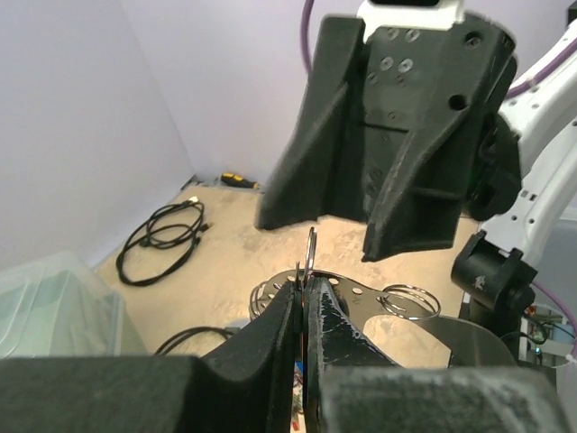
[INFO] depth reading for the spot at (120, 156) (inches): 35.3
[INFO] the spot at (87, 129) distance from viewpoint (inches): 32.6
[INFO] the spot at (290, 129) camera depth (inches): 33.4
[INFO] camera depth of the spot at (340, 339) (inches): 3.4
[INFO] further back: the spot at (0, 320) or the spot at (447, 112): spot at (0, 320)
